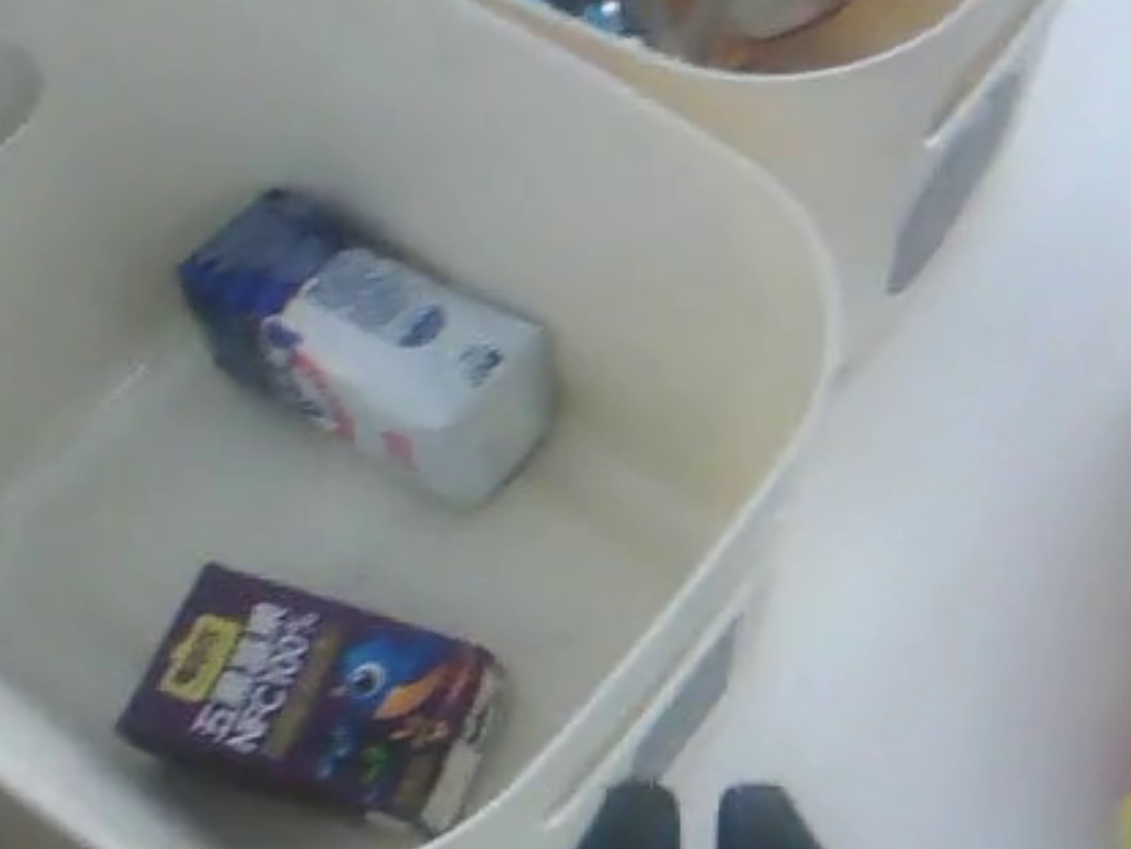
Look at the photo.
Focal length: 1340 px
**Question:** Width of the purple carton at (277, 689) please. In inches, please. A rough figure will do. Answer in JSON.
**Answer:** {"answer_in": 2}

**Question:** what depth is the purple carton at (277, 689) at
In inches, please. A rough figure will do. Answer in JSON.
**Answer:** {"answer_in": 14}

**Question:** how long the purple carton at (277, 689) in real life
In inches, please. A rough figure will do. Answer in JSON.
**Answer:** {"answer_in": 4}

